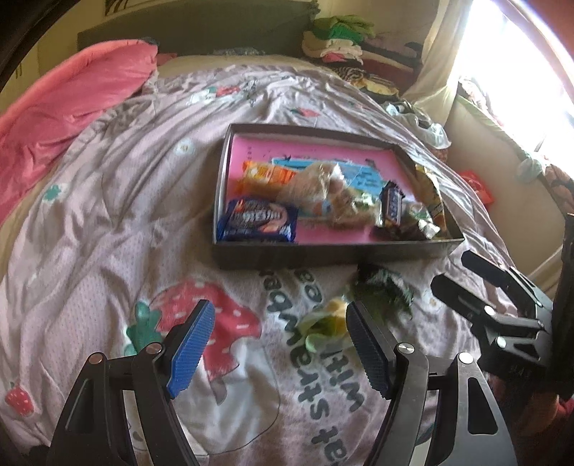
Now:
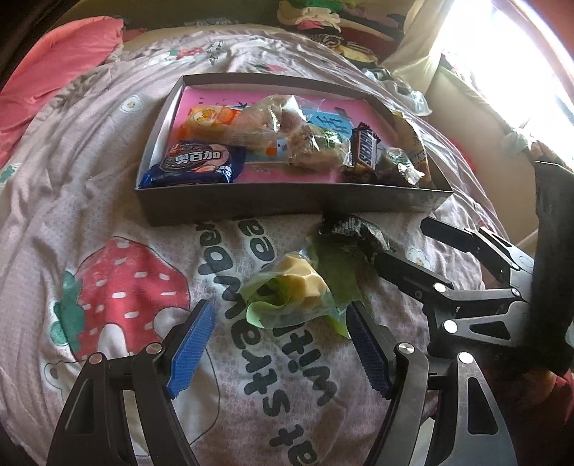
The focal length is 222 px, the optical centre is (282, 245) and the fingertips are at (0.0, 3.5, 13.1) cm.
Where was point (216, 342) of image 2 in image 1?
[279, 363]
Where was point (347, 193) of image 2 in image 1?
[377, 249]
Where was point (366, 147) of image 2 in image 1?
[393, 204]
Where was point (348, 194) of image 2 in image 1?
[378, 250]
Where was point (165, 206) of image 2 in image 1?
[237, 257]
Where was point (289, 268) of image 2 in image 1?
[336, 310]
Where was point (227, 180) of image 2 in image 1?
[289, 240]
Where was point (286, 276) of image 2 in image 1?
[334, 316]
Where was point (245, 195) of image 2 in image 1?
[301, 251]
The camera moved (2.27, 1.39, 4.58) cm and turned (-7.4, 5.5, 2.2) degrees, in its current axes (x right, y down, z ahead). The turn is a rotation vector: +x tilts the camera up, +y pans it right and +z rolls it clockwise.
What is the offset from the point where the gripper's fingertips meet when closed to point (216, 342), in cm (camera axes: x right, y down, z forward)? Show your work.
In image 1: (279, 363)
Lens distortion: too large to triangulate
Depth by eye ≈ 11.4 cm
Right of the camera ≈ -3.8 cm
Down from the camera ≈ 5.6 cm
From the fingertips = (right, down, depth) - fingertips = (-3.8, 5.6, 11.4) - (0.0, 3.5, 13.1) = (-3.8, 2.1, -1.7) cm
Between the fingers? maybe
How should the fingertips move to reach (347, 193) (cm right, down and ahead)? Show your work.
In image 1: (377, 249)
Lens distortion: too large to triangulate
Depth by eye ≈ 15.8 cm
Right of the camera ≈ 4.8 cm
Down from the camera ≈ -3.9 cm
From the fingertips = (right, down, depth) - fingertips = (4.8, -3.9, 15.8) - (0.0, 3.5, 13.1) = (4.8, -7.4, 2.7) cm
Between the fingers? no
